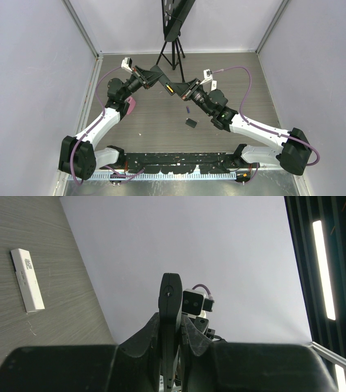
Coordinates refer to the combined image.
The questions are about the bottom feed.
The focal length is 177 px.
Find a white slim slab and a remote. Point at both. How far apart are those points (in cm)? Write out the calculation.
White slim slab: pixel (26, 279), depth ≈ 41.0 cm
Remote: pixel (170, 294), depth ≈ 10.7 cm
Gap across the image ≈ 34.4 cm
Depth gap = 41.0 - 10.7 = 30.3 cm
Distance = sqrt(gap across the image^2 + depth gap^2) = sqrt(34.4^2 + 30.3^2) = 45.8 cm
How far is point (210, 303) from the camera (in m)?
0.322
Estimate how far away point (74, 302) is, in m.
0.605
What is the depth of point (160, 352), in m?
0.108
